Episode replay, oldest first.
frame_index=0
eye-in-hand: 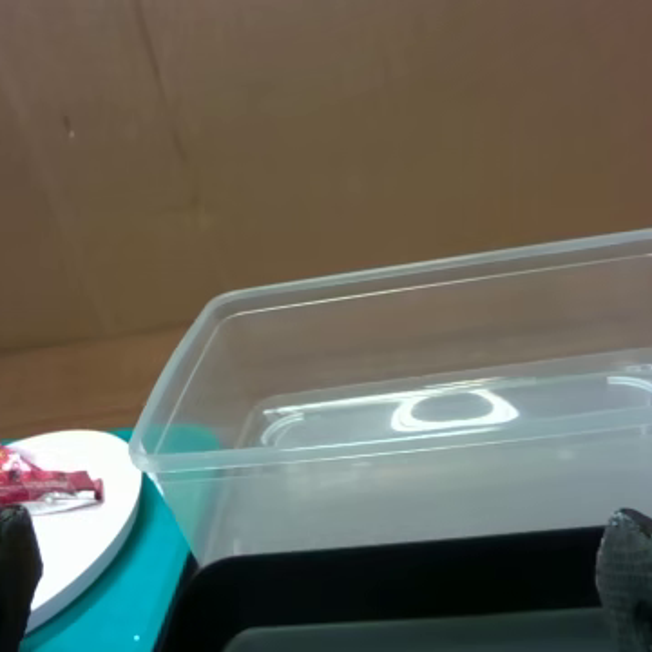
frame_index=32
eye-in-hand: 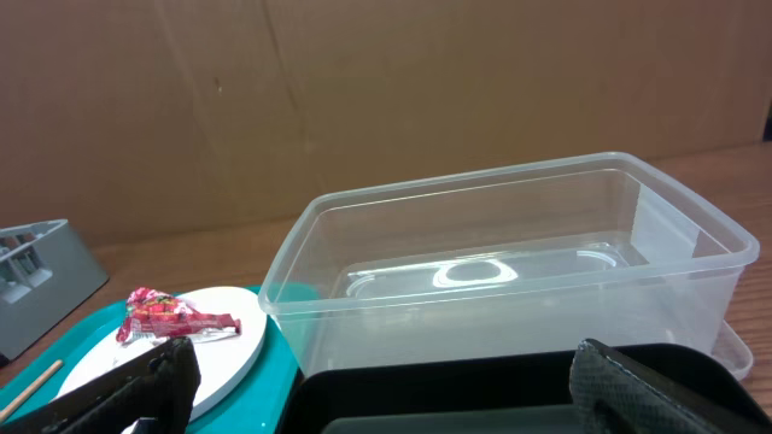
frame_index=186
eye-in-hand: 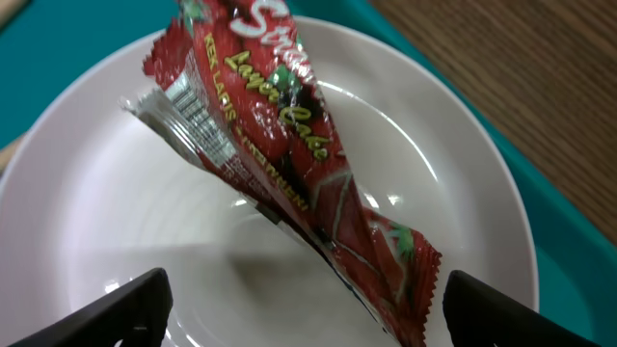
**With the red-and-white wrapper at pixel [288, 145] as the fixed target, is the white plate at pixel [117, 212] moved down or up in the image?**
up

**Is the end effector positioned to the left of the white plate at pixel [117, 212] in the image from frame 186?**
no

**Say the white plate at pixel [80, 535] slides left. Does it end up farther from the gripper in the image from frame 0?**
yes

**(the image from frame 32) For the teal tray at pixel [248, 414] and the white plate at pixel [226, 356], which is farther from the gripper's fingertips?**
the white plate

